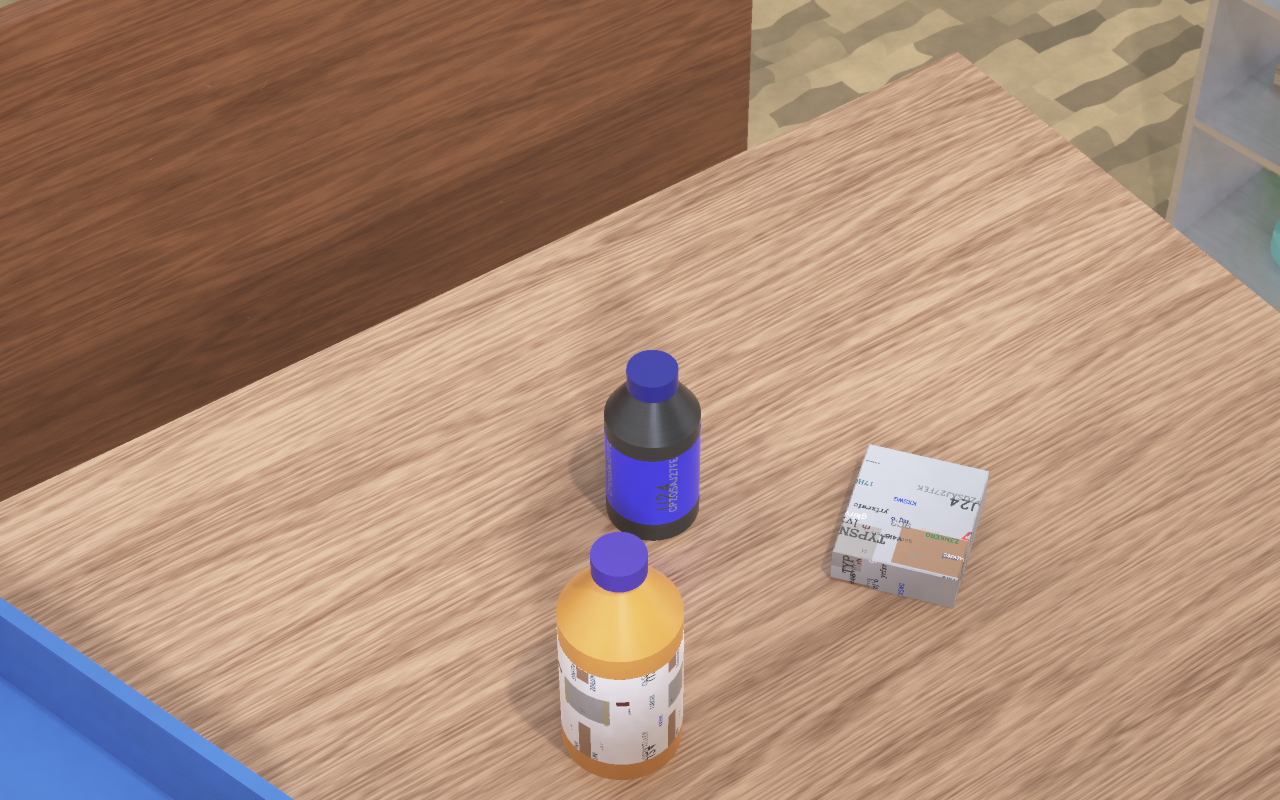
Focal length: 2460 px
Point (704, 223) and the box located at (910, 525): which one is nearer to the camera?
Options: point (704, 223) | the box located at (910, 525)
the box located at (910, 525)
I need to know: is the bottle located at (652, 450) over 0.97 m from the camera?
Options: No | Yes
Yes
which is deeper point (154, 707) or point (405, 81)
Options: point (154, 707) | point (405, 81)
point (405, 81)
